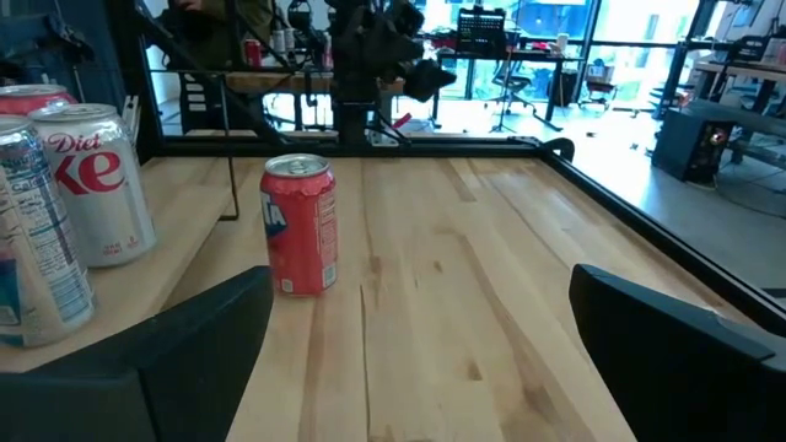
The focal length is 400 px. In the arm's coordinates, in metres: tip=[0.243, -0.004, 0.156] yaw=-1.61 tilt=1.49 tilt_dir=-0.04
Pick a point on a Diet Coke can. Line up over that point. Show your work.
Diet Coke can: pixel (82, 129)
Going straight down, the gripper lands: below the image
Offset right in the image: about -0.231 m
Offset up in the image: about 0.195 m
Image right, in the arm's axes = (cos(yaw), sin(yaw)) = (cos(-1.61), sin(-1.61)) = (-0.039, -0.999)
Image up, in the arm's axes = (-sin(yaw), cos(yaw)) = (0.999, -0.039)
Move = offset right * image right + offset up * image up = -0.231 * (-0.039, -0.999) + 0.195 * (0.999, -0.039) = (0.204, 0.223) m
New position = tip + move = (0.243, -0.004) + (0.204, 0.223) = (0.447, 0.219) m
Distance to move = sqrt(0.204^2 + 0.223^2) = 0.302 m
Lined up before moving (within 0.02 m)? 0.302 >= 0.02, so no
